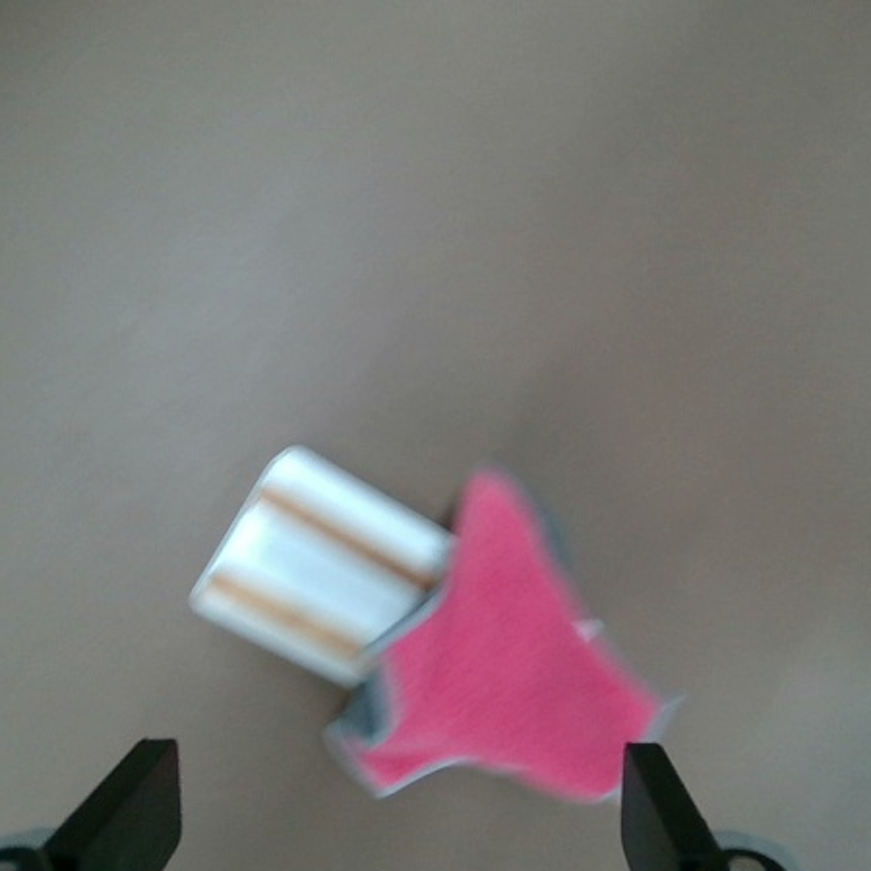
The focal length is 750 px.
In the pointing direction, the distance still to close between the jaws and the towel at 502,668 is 224 millimeters.
Seen from the wrist camera, the rack at 320,560 is offset from the fingertips by 70 millimeters to the left.
From the viewpoint of this photo, the rack at 320,560 is 452 millimeters away.
Measured left/right from the fingertips, the towel at 502,668 sits 36 millimeters to the right.
